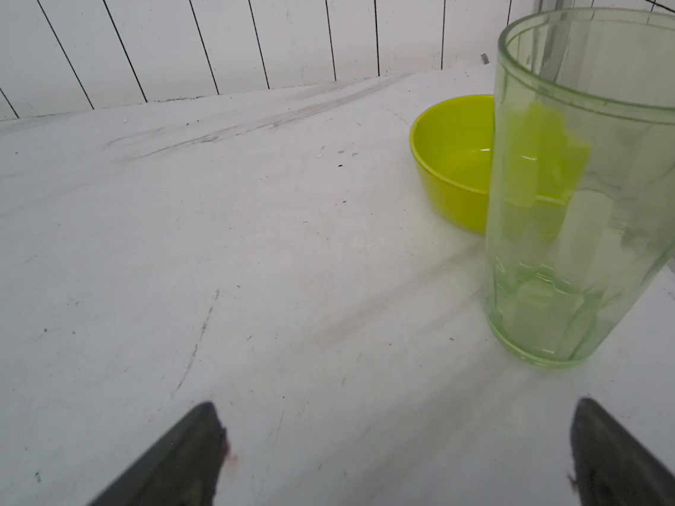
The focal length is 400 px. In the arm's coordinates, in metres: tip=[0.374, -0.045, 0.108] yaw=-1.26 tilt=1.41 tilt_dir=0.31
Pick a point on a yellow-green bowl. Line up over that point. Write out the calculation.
Yellow-green bowl: at (449, 161)
Where the gripper would land: below the image
Error right in the image ≈ 0.040 m
Error up in the image ≈ 0.213 m
Image right, in the arm's axes = (cos(yaw), sin(yaw)) = (cos(-1.26), sin(-1.26)) = (0.306, -0.952)
Image up, in the arm's axes = (-sin(yaw), cos(yaw)) = (0.952, 0.306)
Move = error right × image right + error up × image up = 0.040 × (0.306, -0.952) + 0.213 × (0.952, 0.306) = (0.215, 0.027) m
New position = tip + move = (0.374, -0.045) + (0.215, 0.027) = (0.589, -0.018) m
Length of the move = √(0.215² + 0.027²) = 0.217 m
Already lined up (within 0.02 m)? 0.217 ≥ 0.02, so no
